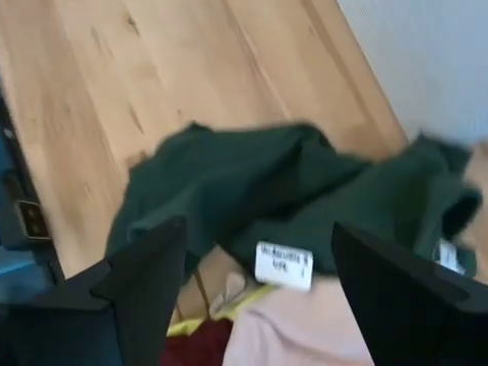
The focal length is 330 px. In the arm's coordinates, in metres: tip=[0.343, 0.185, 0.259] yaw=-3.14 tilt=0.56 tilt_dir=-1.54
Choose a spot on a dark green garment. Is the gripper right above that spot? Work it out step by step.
Dark green garment: at (282, 193)
Spot straight below the gripper: (246, 247)
Gap right in the image ≈ 0.037 m
Gap up in the image ≈ 0.054 m
Image right, in the arm's axes = (cos(yaw), sin(yaw)) = (cos(-3.14), sin(-3.14)) = (-1.000, -0.002)
Image up, in the arm's axes = (-sin(yaw), cos(yaw)) = (0.002, -1.000)
Move = gap right · image right + gap up · image up = 0.037 · (-1.000, -0.002) + 0.054 · (0.002, -1.000) = (-0.037, -0.054) m
Target = tip + move = (0.343, 0.185) + (-0.037, -0.054) = (0.306, 0.131) m
Distance to move = √((-0.037)² + (-0.054)²) = 0.065 m
Lined up (within 0.02 m)? 0.065 ≥ 0.02, so no
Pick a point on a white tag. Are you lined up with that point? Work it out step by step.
White tag: at (284, 261)
Spot straight below the gripper: (246, 247)
Gap right in the image ≈ 0.032 m
Gap up in the image ≈ -0.012 m
Image right, in the arm's axes = (cos(yaw), sin(yaw)) = (cos(-3.14), sin(-3.14)) = (-1.000, -0.002)
Image up, in the arm's axes = (-sin(yaw), cos(yaw)) = (0.002, -1.000)
Move = gap right · image right + gap up · image up = 0.032 · (-1.000, -0.002) + (-0.012) · (0.002, -1.000) = (-0.032, 0.012) m
Target = tip + move = (0.343, 0.185) + (-0.032, 0.012) = (0.311, 0.197) m
Distance to move = √((-0.032)² + 0.012²) = 0.034 m
Lined up (within 0.02 m)? 0.034 ≥ 0.02, so no
